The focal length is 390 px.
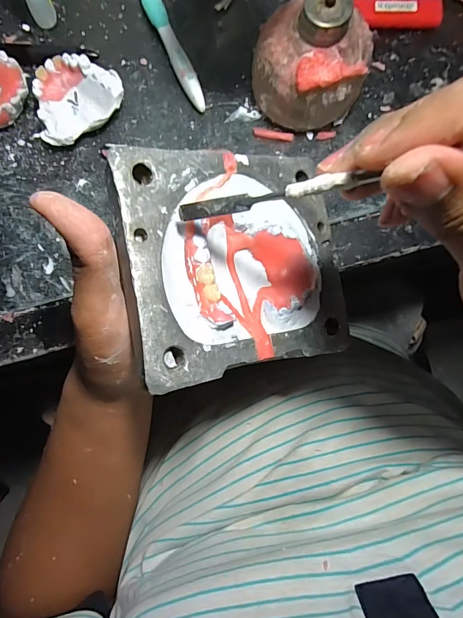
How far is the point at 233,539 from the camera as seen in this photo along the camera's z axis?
24.3 cm

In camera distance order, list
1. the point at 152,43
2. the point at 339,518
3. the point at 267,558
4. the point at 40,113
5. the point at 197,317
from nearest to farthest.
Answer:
the point at 197,317, the point at 267,558, the point at 339,518, the point at 40,113, the point at 152,43

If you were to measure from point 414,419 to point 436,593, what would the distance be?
4.83 inches

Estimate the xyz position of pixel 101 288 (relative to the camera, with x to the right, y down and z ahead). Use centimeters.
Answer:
(-6.2, -1.0, 17.7)

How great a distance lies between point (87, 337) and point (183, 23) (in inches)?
10.57

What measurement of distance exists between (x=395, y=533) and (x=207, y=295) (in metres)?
0.16

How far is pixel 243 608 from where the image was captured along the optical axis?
197 mm

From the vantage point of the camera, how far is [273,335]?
0.21 meters

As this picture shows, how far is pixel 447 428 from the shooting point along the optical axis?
0.31 meters

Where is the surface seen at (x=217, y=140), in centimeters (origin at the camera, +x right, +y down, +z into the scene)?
(-1.2, -12.7, 29.3)

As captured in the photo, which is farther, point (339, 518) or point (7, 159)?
point (7, 159)

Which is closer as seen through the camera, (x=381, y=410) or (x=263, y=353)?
(x=263, y=353)

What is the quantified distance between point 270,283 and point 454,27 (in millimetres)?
267

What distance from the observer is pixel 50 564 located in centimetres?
26.5

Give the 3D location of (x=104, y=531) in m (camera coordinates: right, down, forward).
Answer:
(-0.098, 0.170, 0.283)

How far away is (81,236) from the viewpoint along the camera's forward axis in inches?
6.39

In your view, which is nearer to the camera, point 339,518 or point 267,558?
point 267,558

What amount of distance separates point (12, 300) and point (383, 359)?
0.30 m

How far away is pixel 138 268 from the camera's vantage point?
17.2cm

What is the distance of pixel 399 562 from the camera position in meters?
0.21

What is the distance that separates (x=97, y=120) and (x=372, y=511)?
0.32m

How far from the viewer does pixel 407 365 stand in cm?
35.7

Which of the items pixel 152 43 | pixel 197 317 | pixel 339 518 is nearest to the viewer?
pixel 197 317
